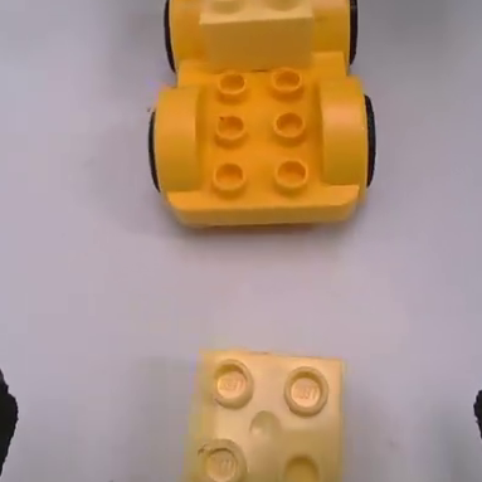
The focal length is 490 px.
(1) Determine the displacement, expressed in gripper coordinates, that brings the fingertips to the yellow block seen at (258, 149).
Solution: 5mm right, 30mm up, 60mm forward
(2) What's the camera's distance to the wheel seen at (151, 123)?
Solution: 136mm
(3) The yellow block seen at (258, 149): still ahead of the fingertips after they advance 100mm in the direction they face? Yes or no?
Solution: no
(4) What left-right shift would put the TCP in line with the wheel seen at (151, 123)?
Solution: 25mm left
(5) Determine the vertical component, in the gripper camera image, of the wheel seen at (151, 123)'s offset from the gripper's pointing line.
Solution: 36mm up
